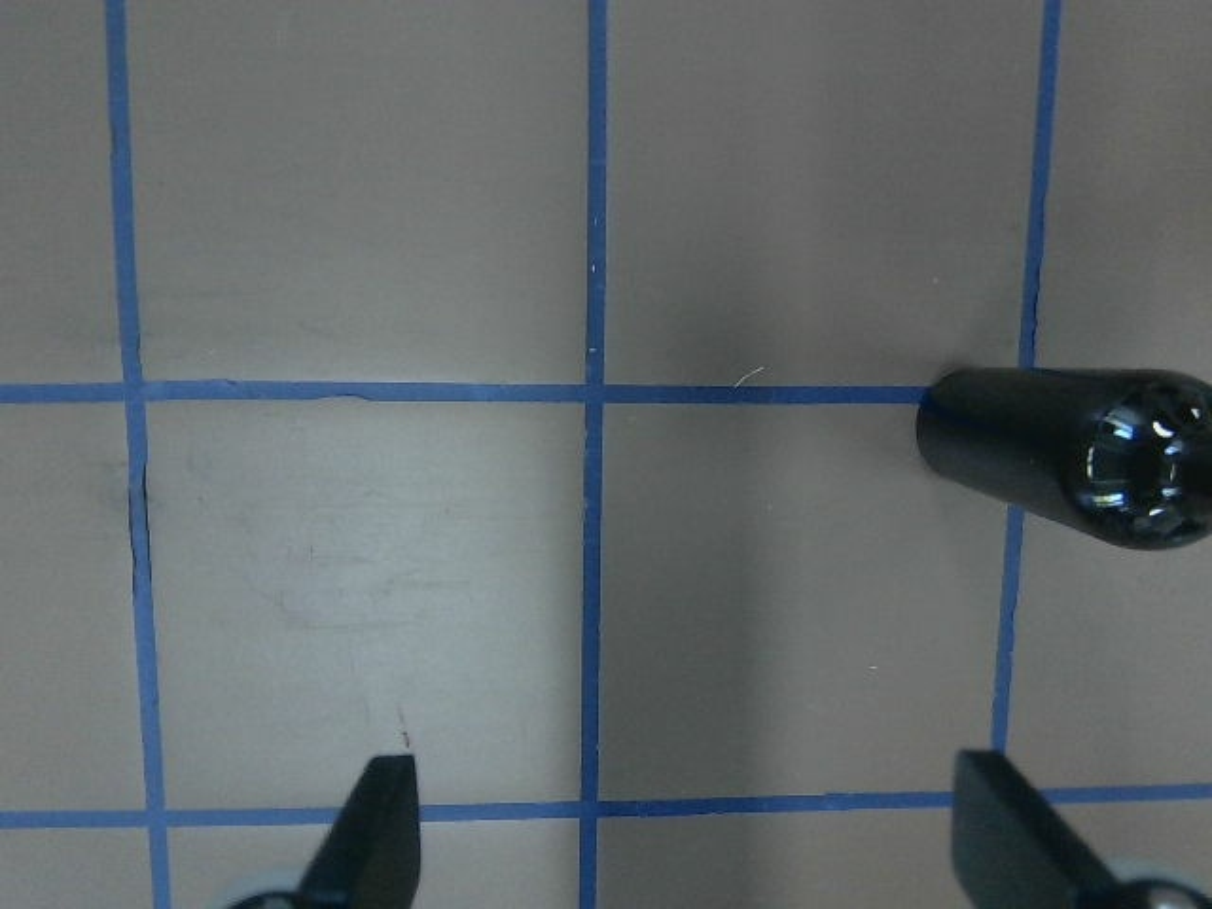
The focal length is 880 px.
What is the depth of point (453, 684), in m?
0.491
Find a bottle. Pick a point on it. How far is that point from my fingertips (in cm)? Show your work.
Where the fingertips would meet: at (679, 772), depth ≈ 16.0 cm
Bottle: at (1101, 449), depth ≈ 33.2 cm
Forward = object depth - fingertip depth = 33.2 - 16.0 = 17.2 cm
Right of the fingertips ≈ 17.3 cm
Down from the fingertips ≈ -6.1 cm
Total distance = √(forward² + right² + down²) = √(17.2² + 17.3² + (-6.1)²) = 25.1 cm
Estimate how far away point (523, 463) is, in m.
0.479
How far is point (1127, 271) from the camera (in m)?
0.490
